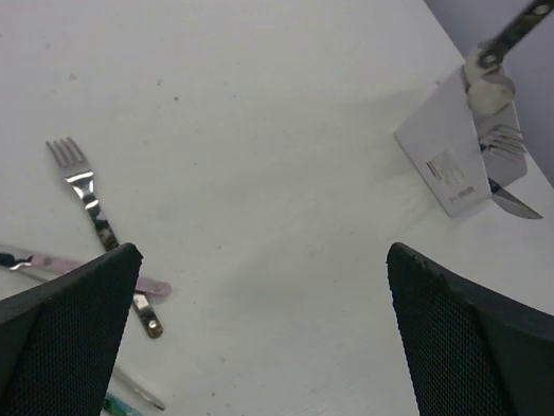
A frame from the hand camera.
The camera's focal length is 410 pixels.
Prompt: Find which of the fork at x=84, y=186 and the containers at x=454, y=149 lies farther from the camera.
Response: the containers

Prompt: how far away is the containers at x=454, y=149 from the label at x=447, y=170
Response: about 0.032 metres

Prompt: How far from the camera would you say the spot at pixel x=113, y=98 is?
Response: about 0.441 metres

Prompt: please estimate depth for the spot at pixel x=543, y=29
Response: about 0.651 metres

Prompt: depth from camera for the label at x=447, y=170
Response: about 0.521 metres

